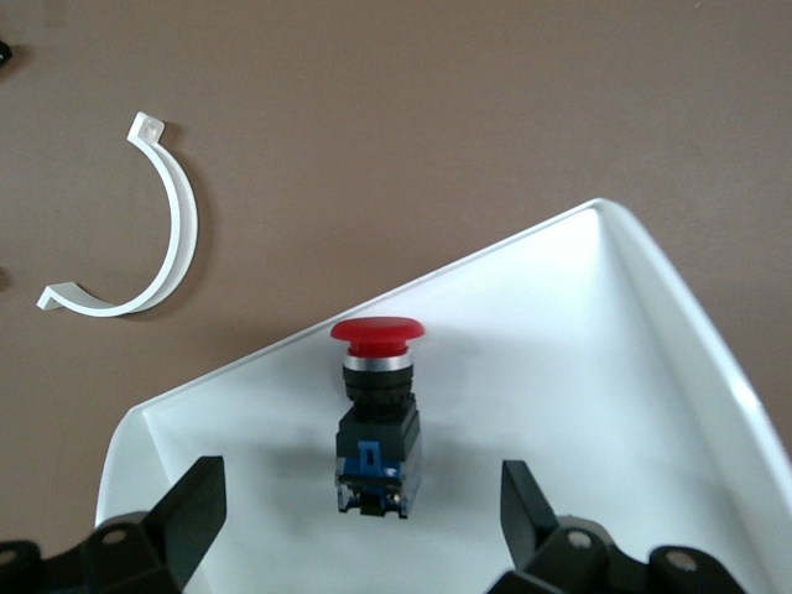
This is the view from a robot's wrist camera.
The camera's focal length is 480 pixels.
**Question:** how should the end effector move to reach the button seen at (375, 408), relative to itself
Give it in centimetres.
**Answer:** Right: 0.1 cm / up: 0.8 cm / forward: 4.3 cm.

